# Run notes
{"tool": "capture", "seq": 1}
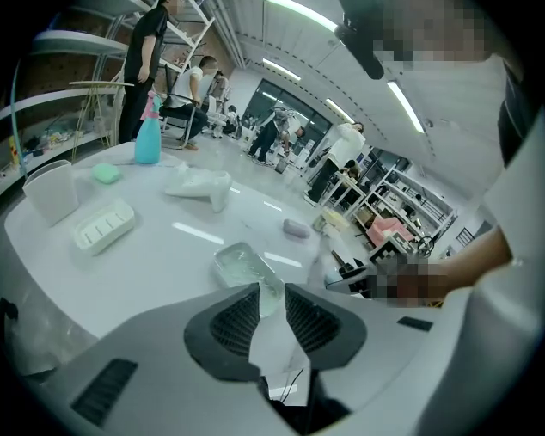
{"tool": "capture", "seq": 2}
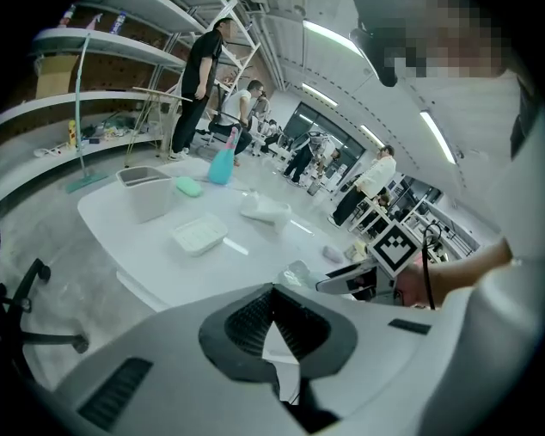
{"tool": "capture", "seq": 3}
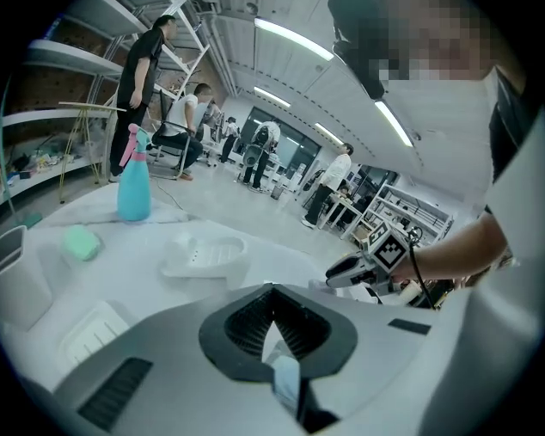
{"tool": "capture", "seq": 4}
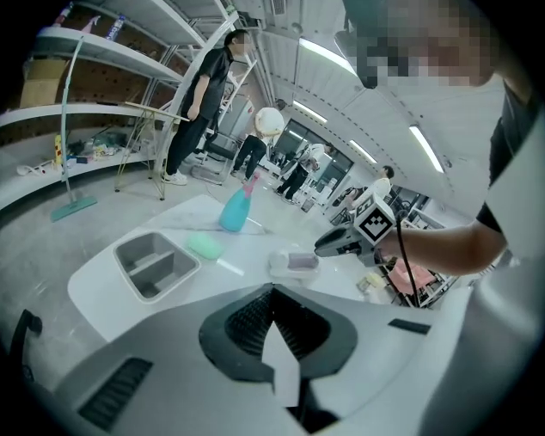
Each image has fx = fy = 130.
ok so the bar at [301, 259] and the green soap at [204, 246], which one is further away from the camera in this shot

The bar is deeper.

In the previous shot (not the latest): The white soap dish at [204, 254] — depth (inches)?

About 8.0 inches.

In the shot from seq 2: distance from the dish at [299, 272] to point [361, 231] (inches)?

Just about 141.9 inches.

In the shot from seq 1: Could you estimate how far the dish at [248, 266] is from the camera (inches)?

Approximately 8.6 inches.

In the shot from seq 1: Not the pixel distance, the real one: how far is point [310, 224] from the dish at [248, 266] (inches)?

Roughly 13.7 inches.

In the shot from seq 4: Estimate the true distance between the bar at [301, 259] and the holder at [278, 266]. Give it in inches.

About 2.7 inches.

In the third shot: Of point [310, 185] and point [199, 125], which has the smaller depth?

Point [199, 125] is closer.

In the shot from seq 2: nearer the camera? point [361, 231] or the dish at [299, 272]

The dish at [299, 272], I think.

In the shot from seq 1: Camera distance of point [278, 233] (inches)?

I'd say 14.2 inches.

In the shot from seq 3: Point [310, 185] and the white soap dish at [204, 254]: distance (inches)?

About 157.4 inches apart.

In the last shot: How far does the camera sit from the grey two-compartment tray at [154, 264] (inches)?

It's 5.5 inches away.

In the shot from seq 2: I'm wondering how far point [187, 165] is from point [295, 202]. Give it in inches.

Roughly 68.5 inches in a straight line.

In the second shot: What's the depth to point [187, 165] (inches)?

Looks like 17.0 inches.

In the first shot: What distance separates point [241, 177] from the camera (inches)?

It's about 64.0 inches away.

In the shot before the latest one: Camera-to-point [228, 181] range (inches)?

Estimated at 92.5 inches.

